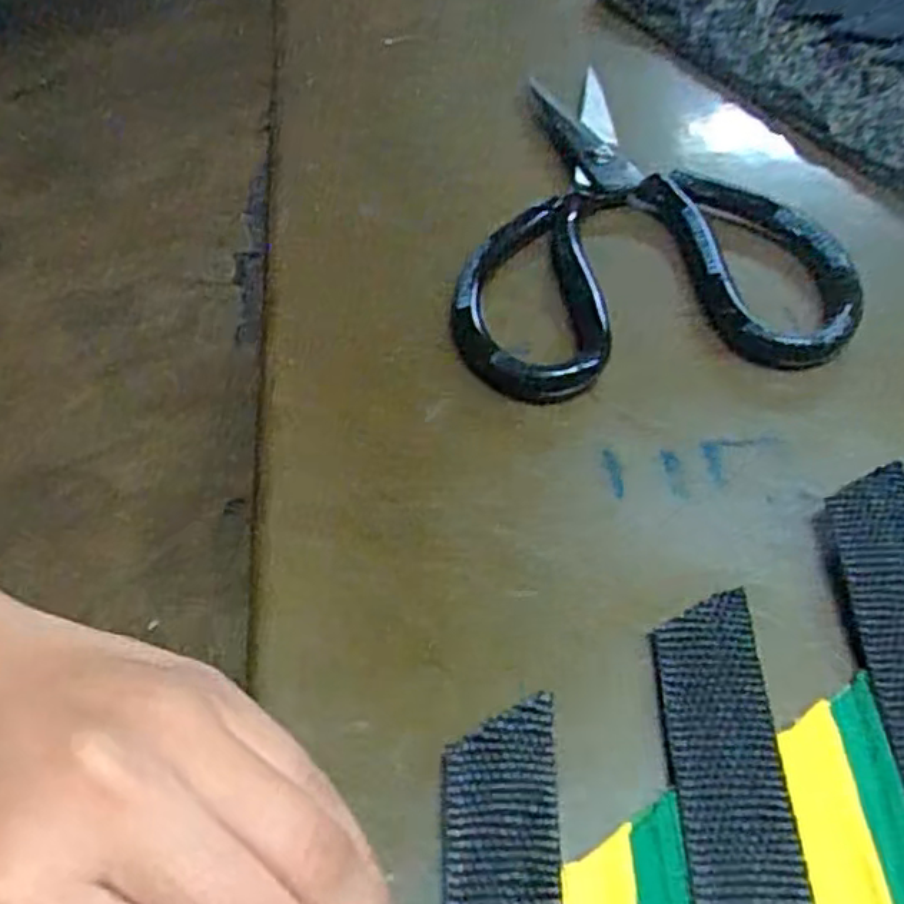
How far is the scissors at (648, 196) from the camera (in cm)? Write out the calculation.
Edge pixels: (452, 296), (863, 294)
Physical size across the view ≈ 15.1 cm
Apparent size = √((863 - 452)² + (296 - 294)²) = 411 px
Focal length ≈ 890 px
Depth = focal length × physical size / apparent size = 890 × 15.1 / 411 = 32.7 cm
